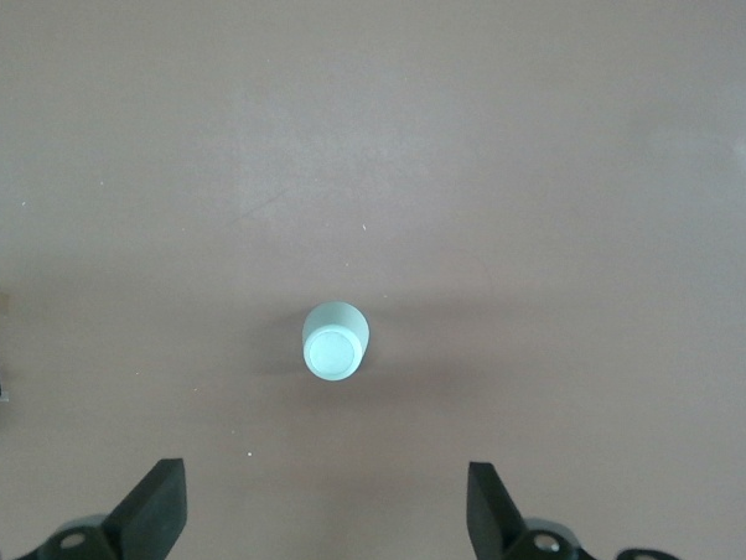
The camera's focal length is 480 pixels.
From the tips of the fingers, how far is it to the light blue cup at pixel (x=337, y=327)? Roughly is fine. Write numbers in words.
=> three hundred millimetres
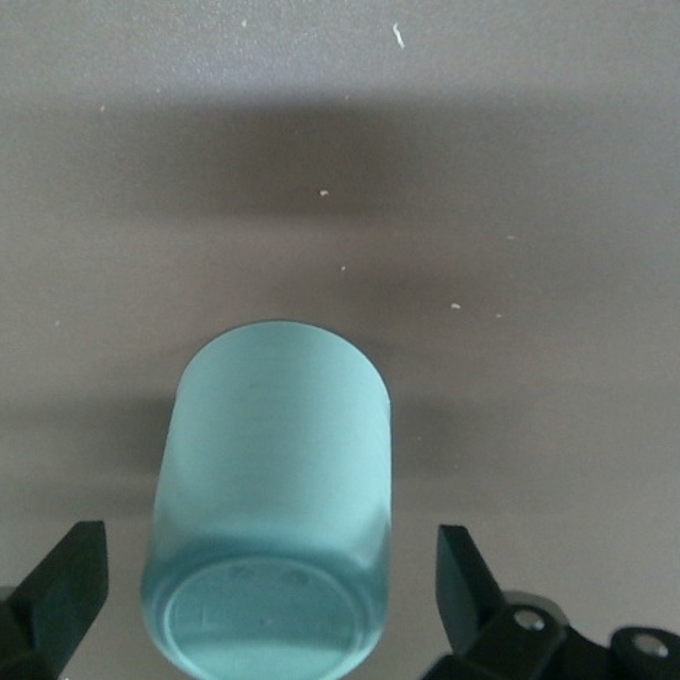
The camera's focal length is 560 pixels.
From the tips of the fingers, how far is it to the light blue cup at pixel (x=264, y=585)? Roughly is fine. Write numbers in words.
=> forty-eight millimetres
